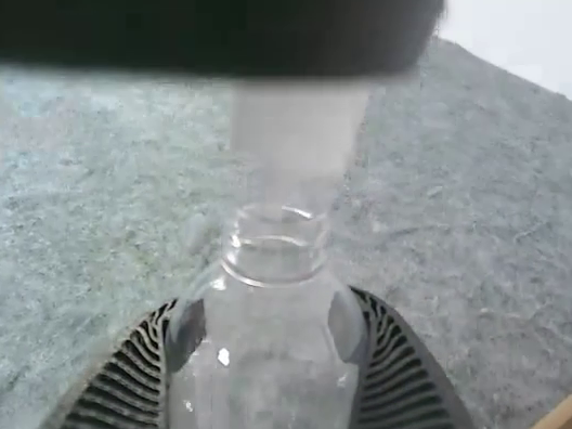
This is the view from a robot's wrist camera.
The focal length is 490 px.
[request] Compute the depth of the point at (x=416, y=190) in camera coordinates.
[reply] 30.8 cm
[request] How far does the point at (x=457, y=56) lie from the point of view of this shot?
[reply] 40.9 cm
[request] Quick one: the point at (x=501, y=375) or the point at (x=338, y=265), which is farther out from the camera?
[reply] the point at (x=338, y=265)
[request] What's the range from the camera to the point at (x=441, y=181)?
[reply] 31.4 cm
[request] Camera distance of the point at (x=400, y=161)?
[reply] 32.4 cm
[request] Could you tell me how far apart the point at (x=390, y=293) and the point at (x=441, y=181) really are?
[reply] 9.3 cm
[request] How far is the point at (x=390, y=293) from me, looking through this camera?
[reply] 26.2 cm
[request] Give me the direct distance from the point at (x=338, y=265) to the point at (x=400, y=161).
[reply] 9.4 cm
